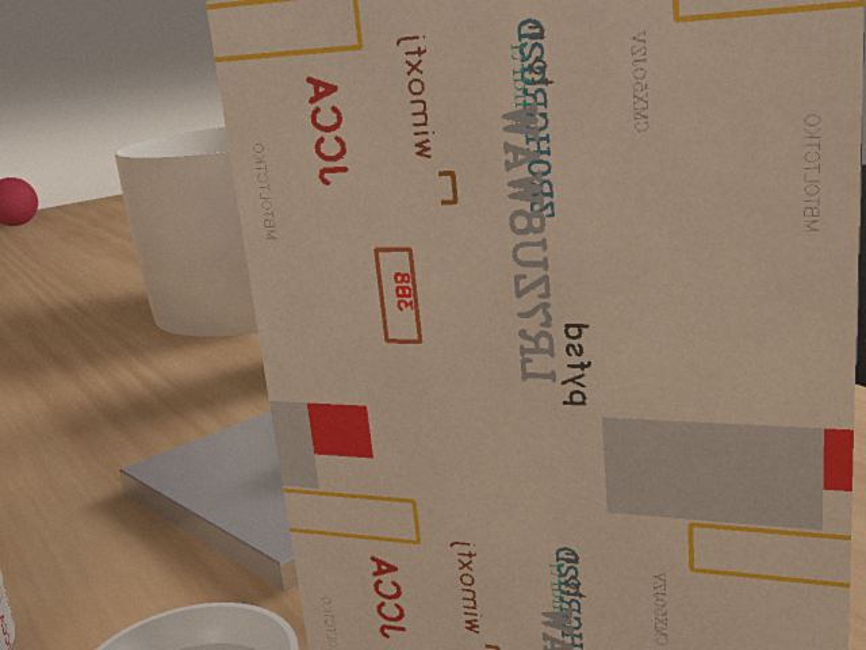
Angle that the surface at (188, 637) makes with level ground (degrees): 57
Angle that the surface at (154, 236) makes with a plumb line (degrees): 2
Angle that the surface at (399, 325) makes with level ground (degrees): 90
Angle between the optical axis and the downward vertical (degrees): 72
